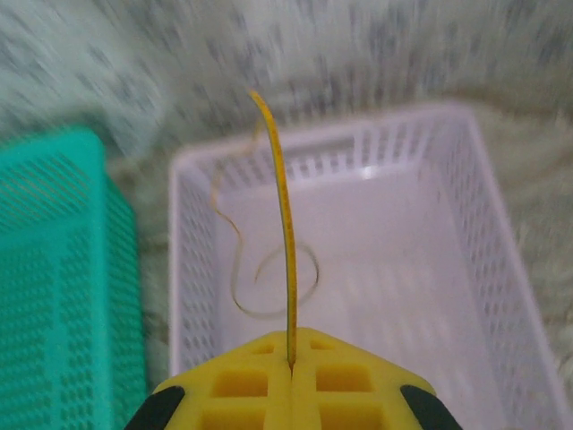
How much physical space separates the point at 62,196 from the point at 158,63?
7.46 inches

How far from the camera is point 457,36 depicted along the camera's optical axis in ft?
1.01

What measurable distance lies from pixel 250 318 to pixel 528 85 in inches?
14.69

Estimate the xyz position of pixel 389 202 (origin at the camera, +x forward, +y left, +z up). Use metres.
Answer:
(0.344, -0.100, 0.012)

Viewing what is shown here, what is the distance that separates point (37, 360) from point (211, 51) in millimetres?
352

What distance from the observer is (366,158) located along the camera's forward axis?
33.3 centimetres

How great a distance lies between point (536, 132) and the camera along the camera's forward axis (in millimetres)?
347

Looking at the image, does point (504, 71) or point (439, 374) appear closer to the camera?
point (439, 374)

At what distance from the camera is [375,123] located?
0.940ft

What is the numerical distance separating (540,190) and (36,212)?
526 millimetres

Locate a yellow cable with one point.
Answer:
[288, 224]

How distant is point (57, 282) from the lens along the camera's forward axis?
0.38 metres

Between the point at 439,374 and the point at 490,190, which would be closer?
the point at 490,190

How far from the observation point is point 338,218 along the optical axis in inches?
13.67

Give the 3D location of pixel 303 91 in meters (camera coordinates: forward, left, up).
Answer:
(0.351, -0.016, 0.124)

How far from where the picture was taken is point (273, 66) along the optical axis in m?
0.32

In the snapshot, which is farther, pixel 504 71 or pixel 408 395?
pixel 504 71

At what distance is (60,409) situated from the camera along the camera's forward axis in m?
0.34
